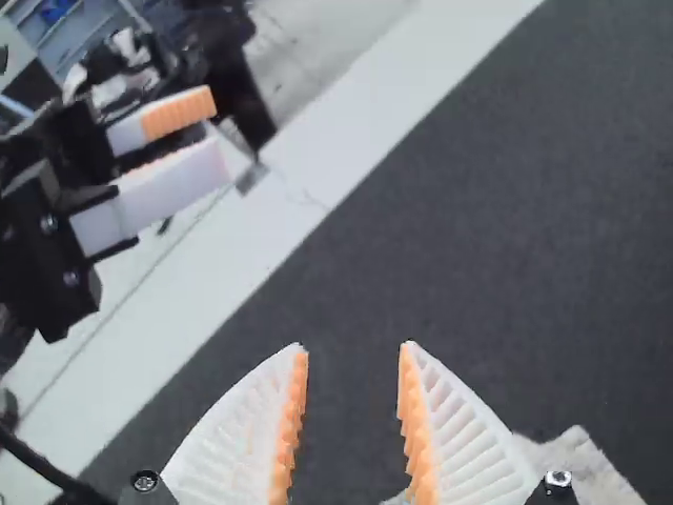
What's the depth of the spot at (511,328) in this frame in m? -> 0.370
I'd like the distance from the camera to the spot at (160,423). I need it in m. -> 0.512
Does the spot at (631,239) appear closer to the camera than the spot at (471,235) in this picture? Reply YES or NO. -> YES
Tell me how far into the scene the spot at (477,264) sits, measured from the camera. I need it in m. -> 0.424
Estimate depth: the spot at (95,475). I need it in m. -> 0.515
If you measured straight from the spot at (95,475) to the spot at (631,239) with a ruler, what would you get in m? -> 0.540
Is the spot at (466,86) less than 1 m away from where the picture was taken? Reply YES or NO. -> YES
